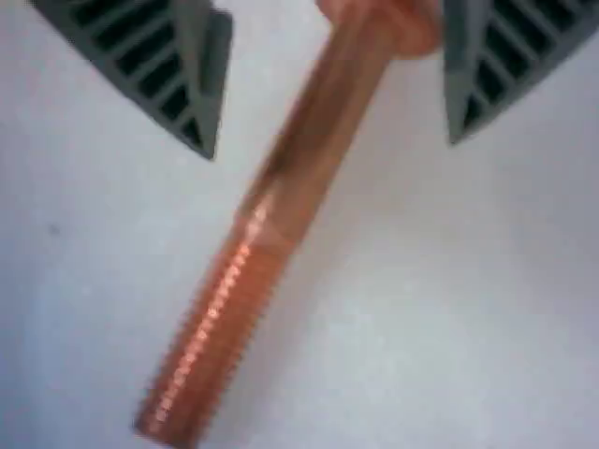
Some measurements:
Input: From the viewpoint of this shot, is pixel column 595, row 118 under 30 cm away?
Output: yes
